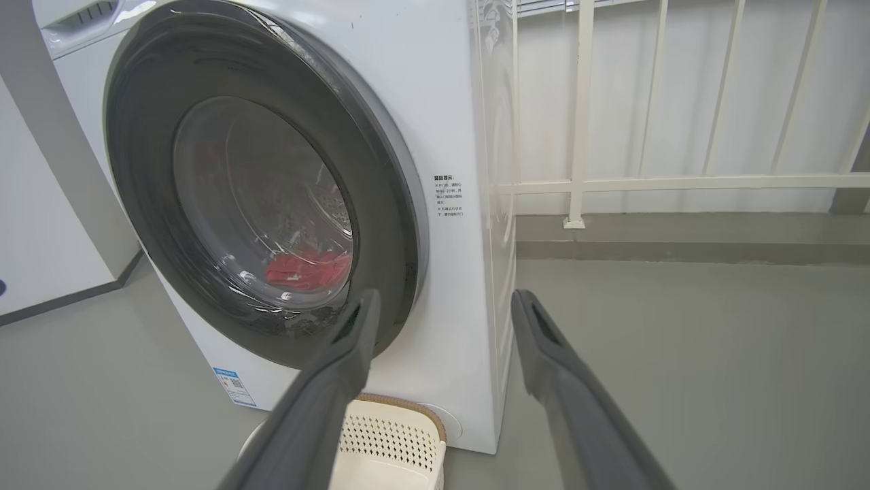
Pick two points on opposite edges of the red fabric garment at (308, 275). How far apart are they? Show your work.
Physical span ≈ 6.5 cm
Opposite edges: (308, 250), (308, 290)
Span in pixels = 290 - 250 = 40 px
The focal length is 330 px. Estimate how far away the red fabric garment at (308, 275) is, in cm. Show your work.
Depth = focal length * physical span / span in pixels = 330 * 6.5 / 40 = 53.6 cm
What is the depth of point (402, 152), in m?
0.338
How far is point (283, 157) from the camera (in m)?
0.463
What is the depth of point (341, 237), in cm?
50.2
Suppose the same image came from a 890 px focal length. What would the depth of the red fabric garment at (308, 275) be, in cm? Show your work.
Depth = focal length * physical span / span in pixels = 890 * 6.5 / 40 = 144.6 cm
